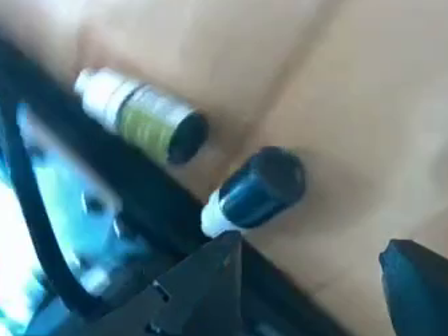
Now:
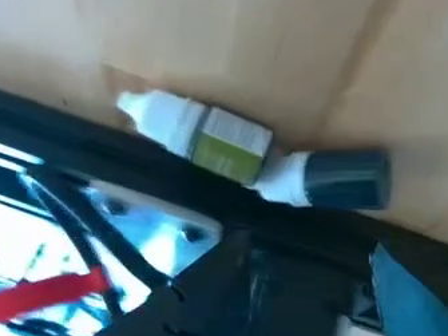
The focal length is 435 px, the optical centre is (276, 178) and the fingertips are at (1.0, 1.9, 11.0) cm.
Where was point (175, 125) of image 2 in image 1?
[110, 94]
